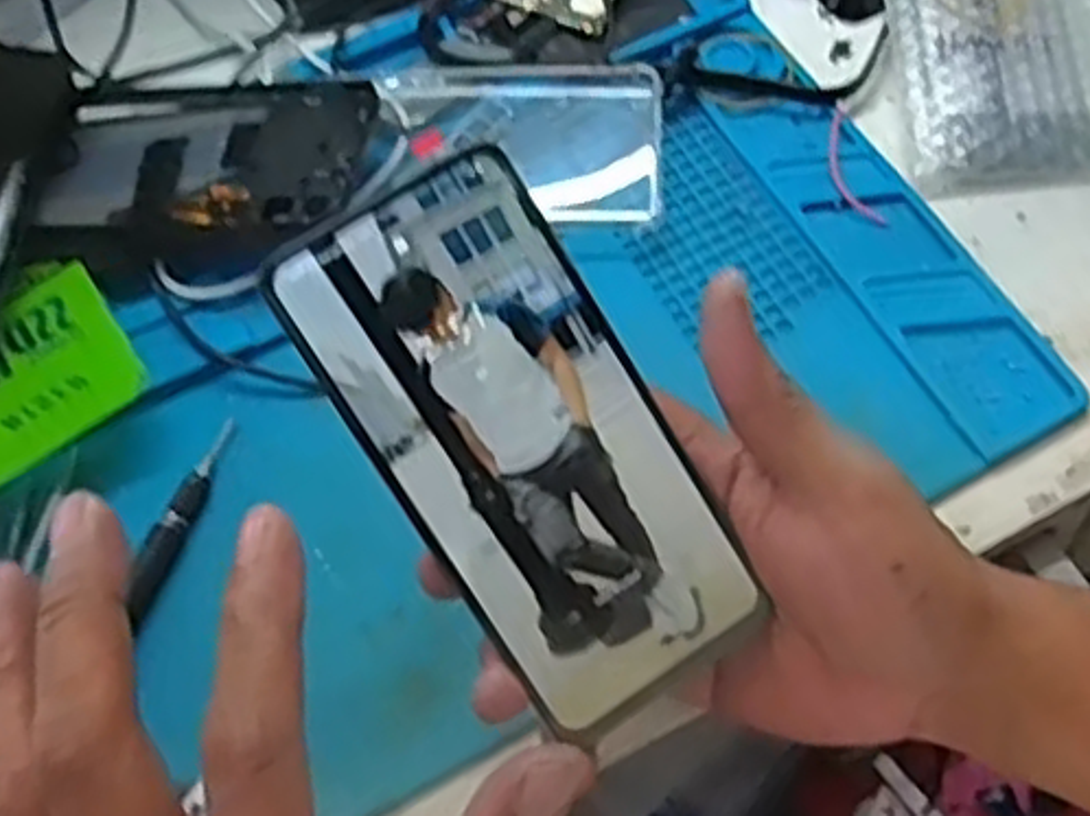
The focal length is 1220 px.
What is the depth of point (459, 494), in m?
0.337
